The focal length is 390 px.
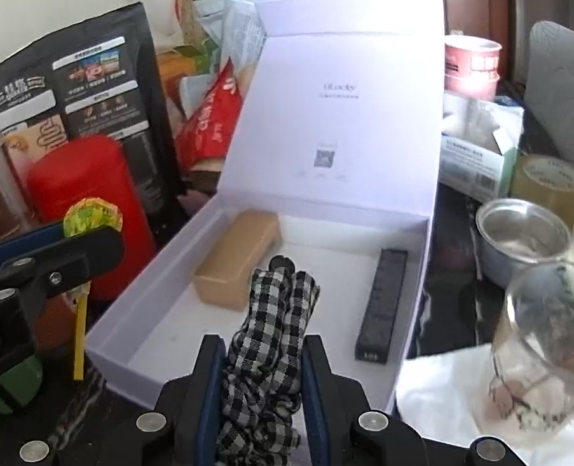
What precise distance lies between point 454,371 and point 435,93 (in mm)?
268

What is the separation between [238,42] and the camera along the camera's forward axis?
547 millimetres

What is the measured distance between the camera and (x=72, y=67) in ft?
1.173

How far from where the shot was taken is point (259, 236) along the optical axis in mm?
368

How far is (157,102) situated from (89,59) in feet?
0.312

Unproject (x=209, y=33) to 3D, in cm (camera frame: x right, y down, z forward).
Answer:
(-13.2, -35.5, 61.9)

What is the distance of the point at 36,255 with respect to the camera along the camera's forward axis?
0.381 feet

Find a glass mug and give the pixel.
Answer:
[555, 350]

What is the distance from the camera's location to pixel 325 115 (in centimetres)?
39.7

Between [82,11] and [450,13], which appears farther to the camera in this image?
[450,13]

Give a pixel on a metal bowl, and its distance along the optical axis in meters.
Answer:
(520, 239), 0.357 meters

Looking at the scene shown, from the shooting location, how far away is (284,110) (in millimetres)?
416

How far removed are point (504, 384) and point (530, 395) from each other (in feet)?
0.064

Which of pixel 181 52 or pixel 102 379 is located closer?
pixel 102 379

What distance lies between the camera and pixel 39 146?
0.371 meters

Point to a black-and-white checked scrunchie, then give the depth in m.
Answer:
(264, 381), 0.114 m

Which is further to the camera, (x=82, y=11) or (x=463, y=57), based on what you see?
(x=82, y=11)

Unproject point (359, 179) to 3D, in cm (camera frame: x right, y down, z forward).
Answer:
(6.9, -5.1, 36.4)

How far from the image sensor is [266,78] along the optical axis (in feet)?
1.444

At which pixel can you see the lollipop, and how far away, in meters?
[91,214], 0.149 meters

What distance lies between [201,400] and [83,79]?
0.409 m
